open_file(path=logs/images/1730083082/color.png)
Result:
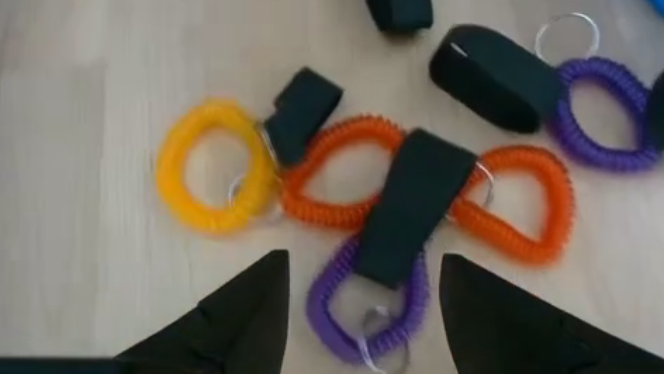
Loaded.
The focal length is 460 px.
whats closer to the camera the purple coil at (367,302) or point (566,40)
purple coil at (367,302)
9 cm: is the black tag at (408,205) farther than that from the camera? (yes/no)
yes
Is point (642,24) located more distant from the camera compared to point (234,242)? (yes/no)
yes
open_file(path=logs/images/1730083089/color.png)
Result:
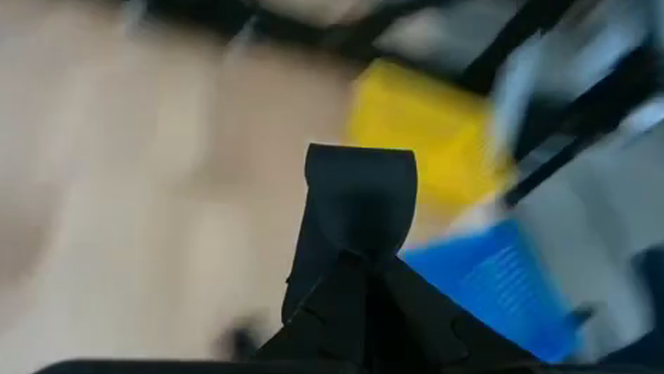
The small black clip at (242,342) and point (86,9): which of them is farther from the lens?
point (86,9)
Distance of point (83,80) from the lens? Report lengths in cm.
41.1
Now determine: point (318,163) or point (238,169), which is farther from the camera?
point (238,169)
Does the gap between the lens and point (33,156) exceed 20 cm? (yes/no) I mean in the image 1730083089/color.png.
yes
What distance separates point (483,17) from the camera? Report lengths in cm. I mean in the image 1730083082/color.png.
25.0
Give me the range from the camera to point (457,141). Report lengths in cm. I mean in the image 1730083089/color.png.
49.5
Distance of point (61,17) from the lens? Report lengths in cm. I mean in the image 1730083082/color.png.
24.4
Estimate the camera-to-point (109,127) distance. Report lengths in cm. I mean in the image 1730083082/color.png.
21.9
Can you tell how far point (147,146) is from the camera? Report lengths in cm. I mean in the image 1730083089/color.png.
40.1
